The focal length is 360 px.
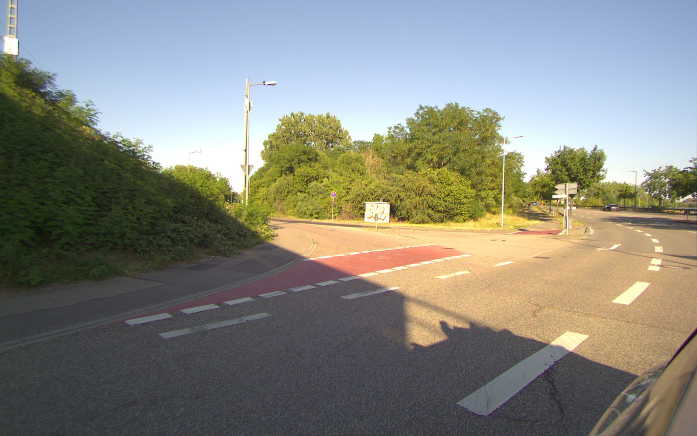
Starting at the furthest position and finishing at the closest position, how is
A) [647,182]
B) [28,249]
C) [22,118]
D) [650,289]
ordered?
[647,182] → [22,118] → [650,289] → [28,249]

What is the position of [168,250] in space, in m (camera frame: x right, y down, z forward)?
(-4.38, 0.89, 8.99)

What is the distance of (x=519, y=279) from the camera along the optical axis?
817 cm

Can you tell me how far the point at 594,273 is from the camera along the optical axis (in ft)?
30.1

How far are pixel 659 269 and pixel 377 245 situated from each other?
8.78 meters

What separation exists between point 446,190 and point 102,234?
106ft

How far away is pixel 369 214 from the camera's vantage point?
38032 millimetres

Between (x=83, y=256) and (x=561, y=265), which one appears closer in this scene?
(x=83, y=256)

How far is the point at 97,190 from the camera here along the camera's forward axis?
8674mm

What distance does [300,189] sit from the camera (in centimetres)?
4613

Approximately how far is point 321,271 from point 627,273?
314 inches

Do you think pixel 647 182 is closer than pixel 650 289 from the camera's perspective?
No

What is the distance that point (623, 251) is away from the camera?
46.1ft

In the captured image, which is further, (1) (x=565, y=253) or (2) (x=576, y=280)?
(1) (x=565, y=253)

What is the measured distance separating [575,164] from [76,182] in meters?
39.9

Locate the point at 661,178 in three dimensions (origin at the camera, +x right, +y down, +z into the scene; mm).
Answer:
(61899, -6565, 70101)

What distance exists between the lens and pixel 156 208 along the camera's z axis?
9851 mm

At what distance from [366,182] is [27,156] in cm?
3644

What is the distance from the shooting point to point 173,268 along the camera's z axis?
332 inches

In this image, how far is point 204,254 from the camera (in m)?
10.3

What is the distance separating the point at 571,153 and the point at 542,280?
116ft

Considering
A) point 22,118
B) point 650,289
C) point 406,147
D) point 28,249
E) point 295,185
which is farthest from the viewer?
point 406,147

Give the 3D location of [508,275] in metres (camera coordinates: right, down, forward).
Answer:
(3.96, 1.43, 8.69)
